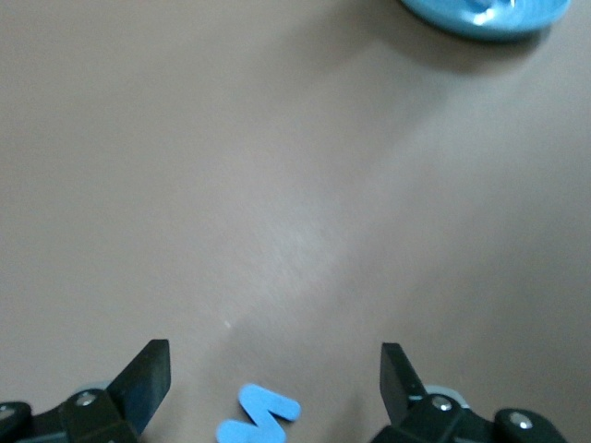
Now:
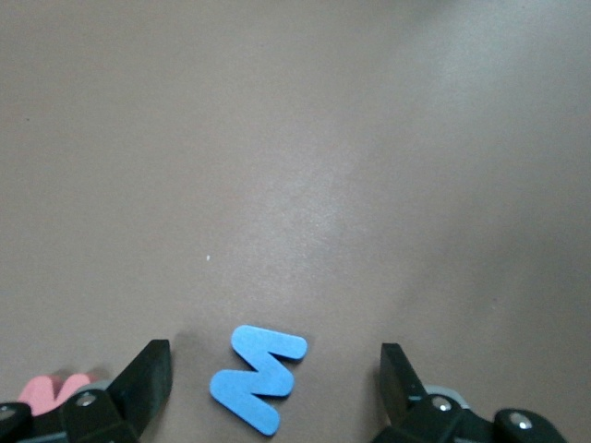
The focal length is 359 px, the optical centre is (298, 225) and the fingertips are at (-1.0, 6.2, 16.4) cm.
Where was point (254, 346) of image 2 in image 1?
[257, 403]
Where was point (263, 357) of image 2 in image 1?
[263, 414]
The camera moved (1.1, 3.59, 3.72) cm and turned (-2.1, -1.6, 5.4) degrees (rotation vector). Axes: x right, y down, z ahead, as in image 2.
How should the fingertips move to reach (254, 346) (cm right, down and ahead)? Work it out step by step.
In image 1: (257, 403)
Lens distortion: small
Without the rotation = (257, 403) rotated by (2.1, 1.6, -5.4) degrees = (284, 389)
Shift in y = 389 − 346 = 43 px
Pixels from centre = 389 − 225 = 164 px
Depth = (focal length × move down − pixels from centre × move ahead) / shift = (359 × 3.59 − 164 × 3.72) / 43 = (1288.81 − 610.08) / 43 = 678.73 / 43 = 15.8 cm
Right of the camera = (x − centre x) × depth / focal length = (254 − 298) × 15.8 / 359 = -1.9 cm
Down from the camera = (y − centre y) × depth / focal length = (346 − 225) × 15.8 / 359 = 5.3 cm
From the fingertips = (right, down, depth) − fingertips = (-1.9, 5.3, 15.8) − (-1.0, 6.2, 16.4) = (-0.9, -0.9, -0.6) cm
Between the fingers? yes
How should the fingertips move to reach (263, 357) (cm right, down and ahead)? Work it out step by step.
In image 1: (263, 414)
Lens distortion: small
Without the rotation = (263, 414) rotated by (2.1, 1.6, -5.4) degrees = (291, 399)
Shift in y = 399 − 357 = 42 px
Pixels from centre = 399 − 225 = 174 px
Depth = (focal length × move down − pixels from centre × move ahead) / shift = (359 × 3.59 − 174 × 3.72) / 42 = (1288.81 − 647.28) / 42 = 641.53 / 42 = 15.3 cm
Right of the camera = (x − centre x) × depth / focal length = (263 − 298) × 15.3 / 359 = -1.5 cm
Down from the camera = (y − centre y) × depth / focal length = (357 − 225) × 15.3 / 359 = 5.6 cm
From the fingertips = (right, down, depth) − fingertips = (-1.5, 5.6, 15.3) − (-1.0, 6.2, 16.4) = (-0.5, -0.6, -1.1) cm
Between the fingers? yes
